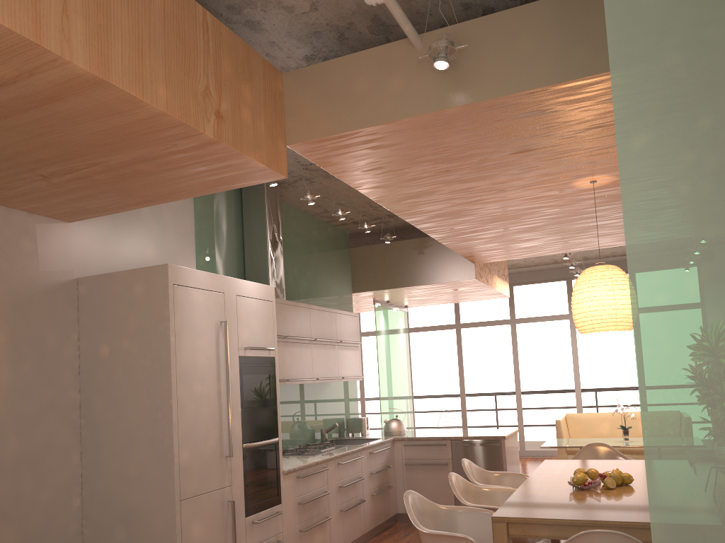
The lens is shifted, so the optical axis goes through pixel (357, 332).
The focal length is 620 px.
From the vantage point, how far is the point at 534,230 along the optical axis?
561 cm

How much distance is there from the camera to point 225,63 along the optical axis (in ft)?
9.33

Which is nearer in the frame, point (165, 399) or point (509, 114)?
point (509, 114)

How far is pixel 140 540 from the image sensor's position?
11.9 ft

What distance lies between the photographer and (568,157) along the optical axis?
3.73m

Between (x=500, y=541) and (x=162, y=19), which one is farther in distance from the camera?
(x=500, y=541)

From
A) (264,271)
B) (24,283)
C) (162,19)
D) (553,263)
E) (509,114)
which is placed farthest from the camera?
(553,263)

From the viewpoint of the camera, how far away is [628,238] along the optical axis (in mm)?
1636

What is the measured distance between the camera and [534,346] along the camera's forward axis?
36.6 ft

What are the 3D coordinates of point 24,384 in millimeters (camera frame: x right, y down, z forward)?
(-1889, 300, 3539)

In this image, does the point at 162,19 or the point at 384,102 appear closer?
the point at 162,19

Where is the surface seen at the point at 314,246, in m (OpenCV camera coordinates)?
(-0.49, -0.95, 6.95)

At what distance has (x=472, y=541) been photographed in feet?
10.6

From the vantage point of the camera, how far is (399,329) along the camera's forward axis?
9401mm

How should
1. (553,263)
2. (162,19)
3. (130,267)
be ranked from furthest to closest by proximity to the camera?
(553,263) → (130,267) → (162,19)

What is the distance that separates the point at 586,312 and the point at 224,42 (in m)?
2.69

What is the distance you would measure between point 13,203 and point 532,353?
9273mm

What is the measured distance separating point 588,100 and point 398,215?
2.06 meters

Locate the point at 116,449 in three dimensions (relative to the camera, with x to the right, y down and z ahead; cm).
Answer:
(-145, 70, 375)

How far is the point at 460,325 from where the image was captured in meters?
11.7

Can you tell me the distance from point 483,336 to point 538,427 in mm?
1884

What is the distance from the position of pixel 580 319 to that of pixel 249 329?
2243 millimetres

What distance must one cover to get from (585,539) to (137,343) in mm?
2640
